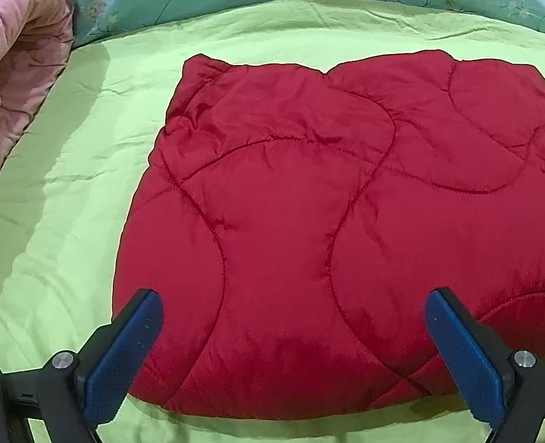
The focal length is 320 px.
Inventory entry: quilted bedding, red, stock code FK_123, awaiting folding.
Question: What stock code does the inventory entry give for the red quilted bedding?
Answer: FK_123

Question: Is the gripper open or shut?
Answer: Open

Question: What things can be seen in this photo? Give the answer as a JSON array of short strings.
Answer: ["red quilted fabric item", "light green sheet", "pink fabric bundle", "teal fabric", "two gripper fingers"]

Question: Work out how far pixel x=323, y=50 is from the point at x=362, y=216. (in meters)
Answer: 0.370 meters

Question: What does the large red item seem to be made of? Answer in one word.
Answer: Fabric

